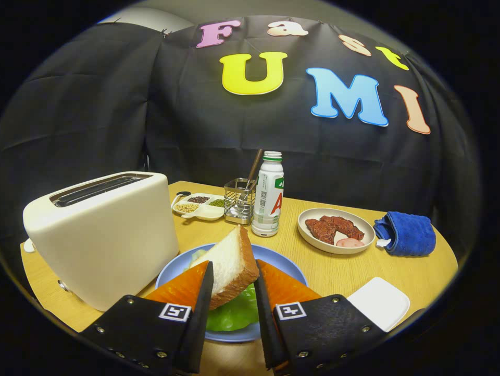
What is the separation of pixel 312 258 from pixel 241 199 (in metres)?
0.234

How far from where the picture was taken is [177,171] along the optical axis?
2.669 feet

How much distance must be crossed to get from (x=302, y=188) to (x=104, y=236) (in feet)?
2.223

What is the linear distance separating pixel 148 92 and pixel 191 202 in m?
0.831

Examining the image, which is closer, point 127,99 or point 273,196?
point 273,196

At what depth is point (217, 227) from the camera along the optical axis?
1.343 ft

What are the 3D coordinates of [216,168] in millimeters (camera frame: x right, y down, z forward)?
(-147, -99, 752)

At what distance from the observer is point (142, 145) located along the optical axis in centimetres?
81.1

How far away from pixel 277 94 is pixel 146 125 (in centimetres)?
71.9

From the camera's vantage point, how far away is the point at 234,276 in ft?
0.336

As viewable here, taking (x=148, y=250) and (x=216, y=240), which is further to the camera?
(x=216, y=240)

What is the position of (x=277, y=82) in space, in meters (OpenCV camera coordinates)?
(0.127, -0.521, 0.596)

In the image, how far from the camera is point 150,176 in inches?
9.34

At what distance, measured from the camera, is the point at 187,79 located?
2.156 feet

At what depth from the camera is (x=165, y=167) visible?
0.829m

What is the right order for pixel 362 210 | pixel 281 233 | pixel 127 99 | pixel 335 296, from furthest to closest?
pixel 127 99 > pixel 362 210 > pixel 281 233 > pixel 335 296

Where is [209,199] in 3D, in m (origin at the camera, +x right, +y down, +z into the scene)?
(-0.133, 0.042, 0.554)

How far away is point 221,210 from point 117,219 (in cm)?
33.5

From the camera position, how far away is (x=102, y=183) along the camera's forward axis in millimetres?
193

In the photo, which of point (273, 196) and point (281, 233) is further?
point (281, 233)

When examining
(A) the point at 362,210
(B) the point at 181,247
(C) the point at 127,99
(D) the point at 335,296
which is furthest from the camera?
(C) the point at 127,99

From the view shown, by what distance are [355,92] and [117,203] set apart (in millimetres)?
865

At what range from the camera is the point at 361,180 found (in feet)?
2.005
